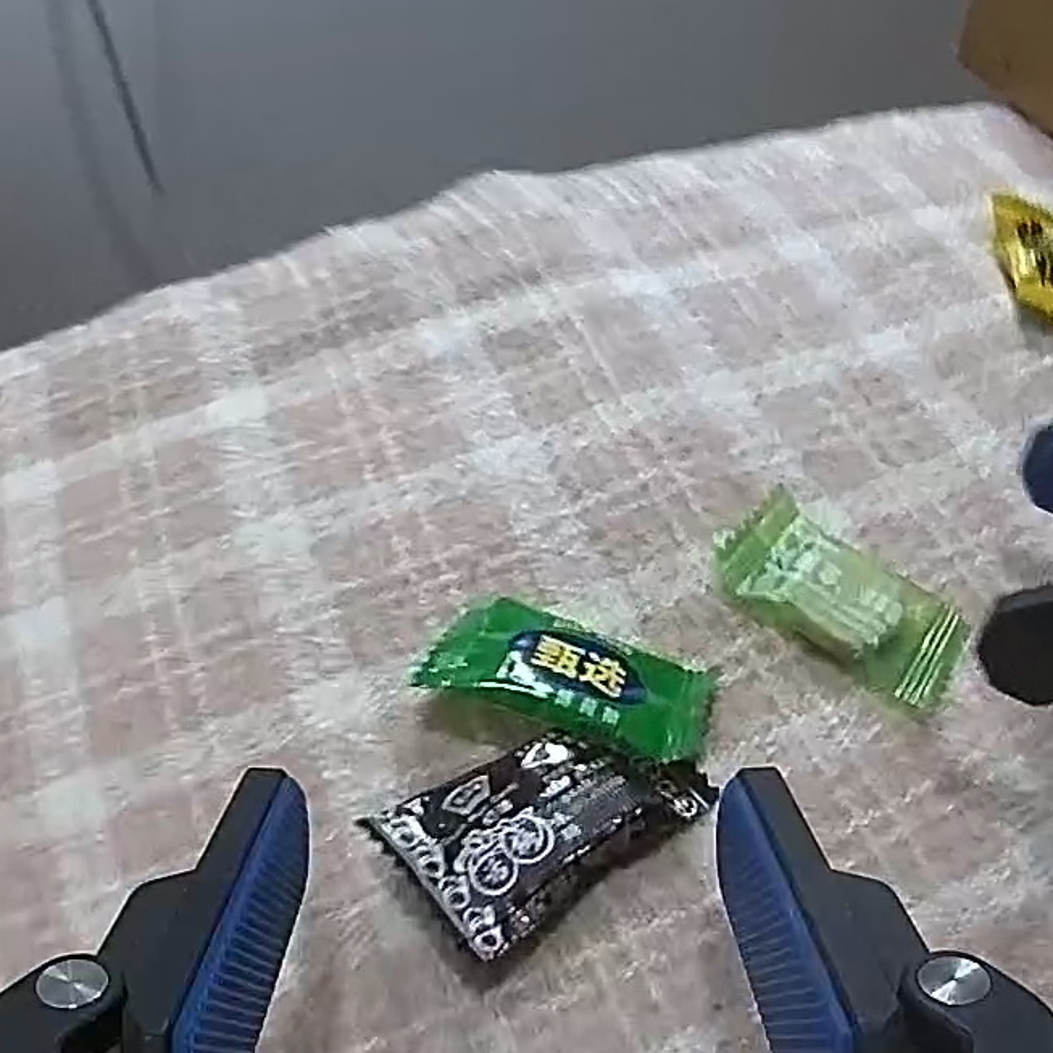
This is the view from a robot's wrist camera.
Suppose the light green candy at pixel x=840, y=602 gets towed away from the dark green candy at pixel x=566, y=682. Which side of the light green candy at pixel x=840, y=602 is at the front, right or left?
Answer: Right.
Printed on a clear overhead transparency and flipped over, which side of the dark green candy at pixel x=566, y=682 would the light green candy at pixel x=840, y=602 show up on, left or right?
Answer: Left.
